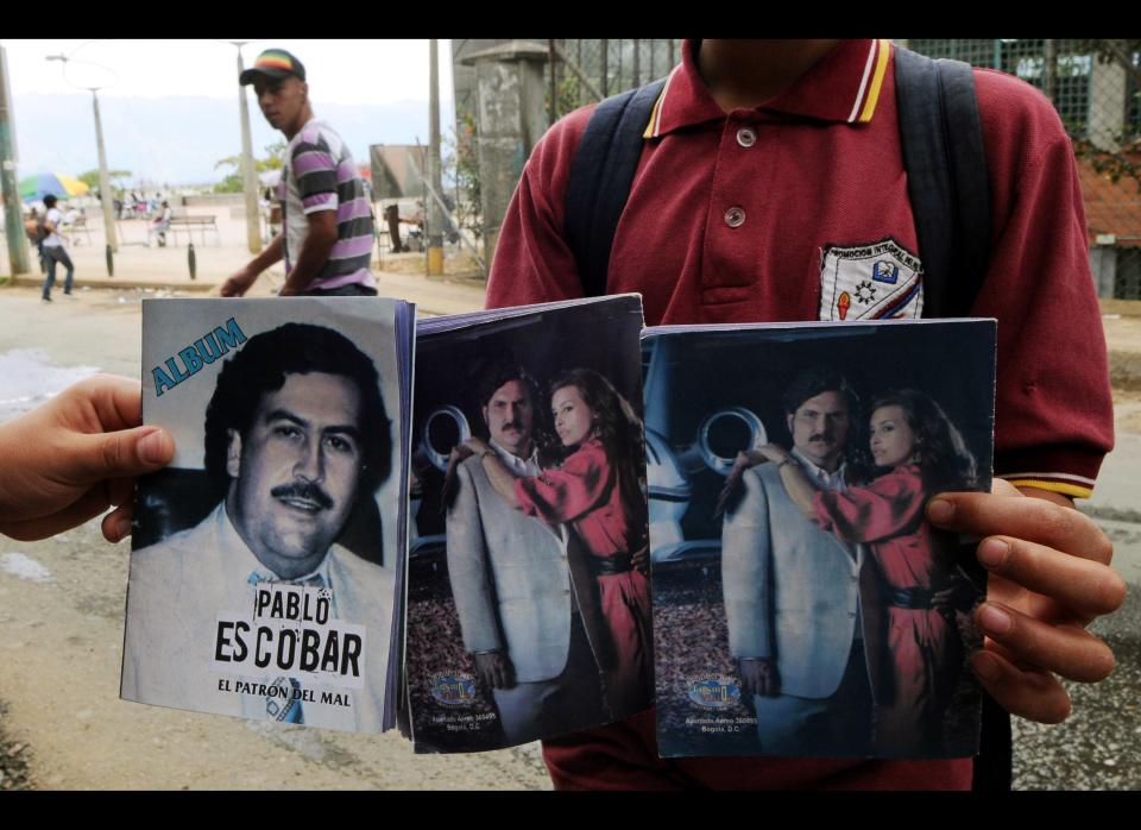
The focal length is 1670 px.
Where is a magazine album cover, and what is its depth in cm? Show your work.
Location: (273, 511)
Edges: (259, 718), (284, 301)
Apparent size = sqrt((284 - 259)^2 + (718 - 301)^2) = 418 px
True size ≈ 21.3 cm
Distance = focal length * true size / apparent size = 1670 * 21.3 / 418 = 85.1 cm
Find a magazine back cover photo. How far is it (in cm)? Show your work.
Location: (529, 528)
Edges: (515, 742), (543, 307)
Apparent size = sqrt((543 - 515)^2 + (742 - 307)^2) = 436 px
True size ≈ 22.2 cm
Distance = focal length * true size / apparent size = 1670 * 22.2 / 436 = 85.0 cm
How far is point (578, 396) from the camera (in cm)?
83.9
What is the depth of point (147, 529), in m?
0.870
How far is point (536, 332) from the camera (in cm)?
83.1
